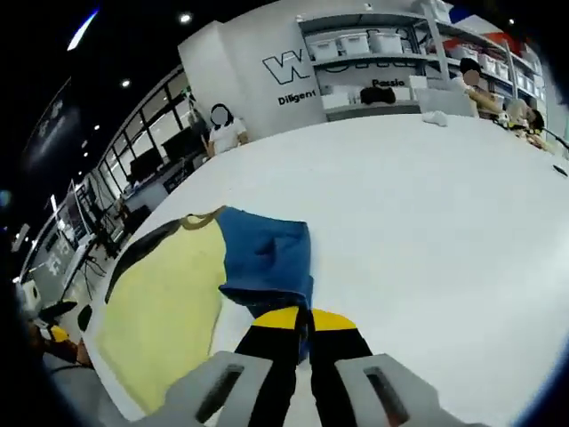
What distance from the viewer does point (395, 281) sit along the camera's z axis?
16.9 cm

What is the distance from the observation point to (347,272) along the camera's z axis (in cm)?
19.8

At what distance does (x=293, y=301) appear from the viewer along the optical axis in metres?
0.120

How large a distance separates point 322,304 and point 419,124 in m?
0.766

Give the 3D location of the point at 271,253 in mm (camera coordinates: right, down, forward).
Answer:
(-31, 39, 241)

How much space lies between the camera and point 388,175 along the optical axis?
32.2 cm

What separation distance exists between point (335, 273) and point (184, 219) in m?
0.400

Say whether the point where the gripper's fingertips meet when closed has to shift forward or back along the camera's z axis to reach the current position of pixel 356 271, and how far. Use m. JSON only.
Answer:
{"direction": "forward", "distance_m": 0.068}

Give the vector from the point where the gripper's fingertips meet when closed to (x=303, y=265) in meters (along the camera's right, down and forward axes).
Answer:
(-0.002, -0.008, 0.081)

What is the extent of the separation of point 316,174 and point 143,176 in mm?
2851

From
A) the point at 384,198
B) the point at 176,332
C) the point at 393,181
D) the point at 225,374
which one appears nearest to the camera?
the point at 225,374

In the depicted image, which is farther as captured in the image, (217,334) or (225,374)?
(217,334)

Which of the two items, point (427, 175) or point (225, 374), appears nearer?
point (225, 374)

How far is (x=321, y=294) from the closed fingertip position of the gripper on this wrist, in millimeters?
65

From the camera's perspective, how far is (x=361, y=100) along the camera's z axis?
1534mm

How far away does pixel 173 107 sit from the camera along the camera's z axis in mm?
2543

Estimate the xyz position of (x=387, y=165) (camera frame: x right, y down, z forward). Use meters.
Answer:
(0.197, -0.126, 0.355)

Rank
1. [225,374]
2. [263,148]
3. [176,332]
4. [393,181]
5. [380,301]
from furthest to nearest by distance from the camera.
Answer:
1. [263,148]
2. [393,181]
3. [176,332]
4. [380,301]
5. [225,374]

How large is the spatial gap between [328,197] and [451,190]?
8.91 inches

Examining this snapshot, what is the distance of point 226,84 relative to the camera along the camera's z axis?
71.71 inches

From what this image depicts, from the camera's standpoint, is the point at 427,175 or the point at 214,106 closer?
the point at 427,175

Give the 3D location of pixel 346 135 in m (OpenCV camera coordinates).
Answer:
(0.177, -0.307, 0.587)

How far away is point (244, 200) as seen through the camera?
1.342ft

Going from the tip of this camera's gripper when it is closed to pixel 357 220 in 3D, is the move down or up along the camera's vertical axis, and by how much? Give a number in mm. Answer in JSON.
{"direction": "up", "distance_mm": 60}

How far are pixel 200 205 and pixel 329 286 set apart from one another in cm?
44.1

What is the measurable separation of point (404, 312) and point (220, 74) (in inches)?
109.01

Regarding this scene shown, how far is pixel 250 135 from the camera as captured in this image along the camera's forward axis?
245.5 centimetres
